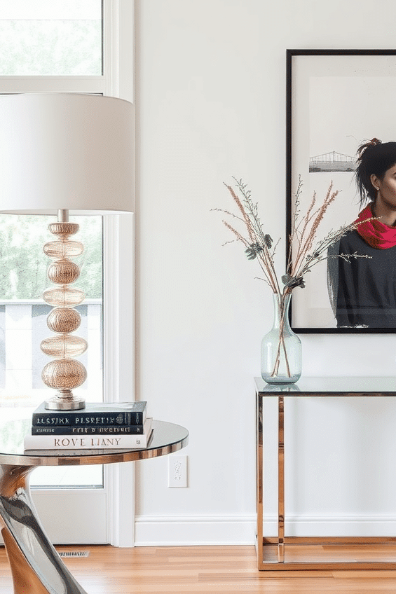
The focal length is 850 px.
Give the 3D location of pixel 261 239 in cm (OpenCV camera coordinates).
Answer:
(25, -22, 335)

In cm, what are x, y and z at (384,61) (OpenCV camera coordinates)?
(74, -93, 341)

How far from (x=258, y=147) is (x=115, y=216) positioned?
0.64m

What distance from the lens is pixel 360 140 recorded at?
3.42m

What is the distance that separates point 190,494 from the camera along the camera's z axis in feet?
11.4

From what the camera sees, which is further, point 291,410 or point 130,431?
point 291,410

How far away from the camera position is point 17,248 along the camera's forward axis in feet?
11.6

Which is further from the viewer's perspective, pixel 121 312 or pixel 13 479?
pixel 121 312

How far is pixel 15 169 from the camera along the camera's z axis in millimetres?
2227

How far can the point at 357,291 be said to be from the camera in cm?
343

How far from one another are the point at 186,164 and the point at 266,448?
3.91ft

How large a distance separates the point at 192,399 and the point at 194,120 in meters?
1.12

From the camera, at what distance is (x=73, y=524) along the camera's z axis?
348cm

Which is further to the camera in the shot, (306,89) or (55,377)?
(306,89)

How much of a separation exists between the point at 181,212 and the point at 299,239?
487 millimetres

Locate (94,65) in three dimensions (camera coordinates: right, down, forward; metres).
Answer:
(-0.42, -0.94, 3.53)

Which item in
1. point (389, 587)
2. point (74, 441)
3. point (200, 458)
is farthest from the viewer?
point (200, 458)

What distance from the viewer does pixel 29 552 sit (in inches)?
87.6

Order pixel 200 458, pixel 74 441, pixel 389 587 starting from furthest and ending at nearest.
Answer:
pixel 200 458, pixel 389 587, pixel 74 441

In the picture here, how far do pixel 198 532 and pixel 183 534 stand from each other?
0.06 metres

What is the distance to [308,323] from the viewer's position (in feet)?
11.3

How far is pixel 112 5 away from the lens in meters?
3.46

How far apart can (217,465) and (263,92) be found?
4.97 ft
